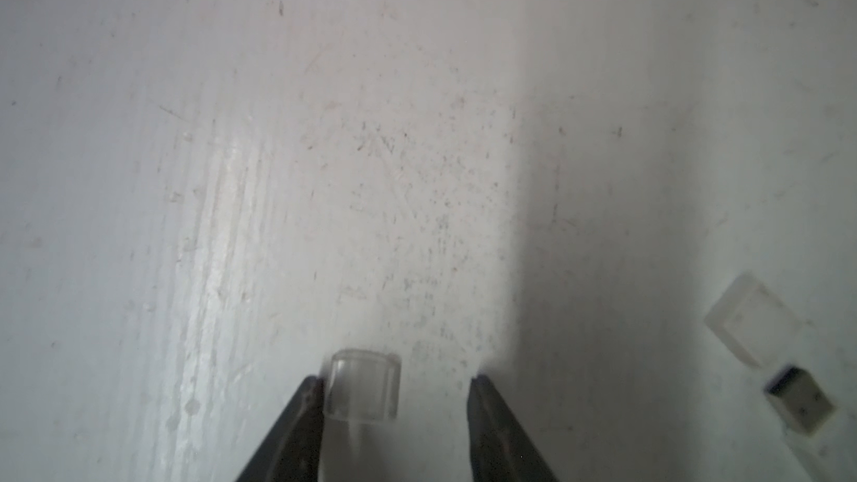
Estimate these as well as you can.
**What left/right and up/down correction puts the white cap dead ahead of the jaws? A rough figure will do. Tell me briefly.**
0.11 m right and 0.01 m up.

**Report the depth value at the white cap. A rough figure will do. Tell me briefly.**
0.11 m, roughly.

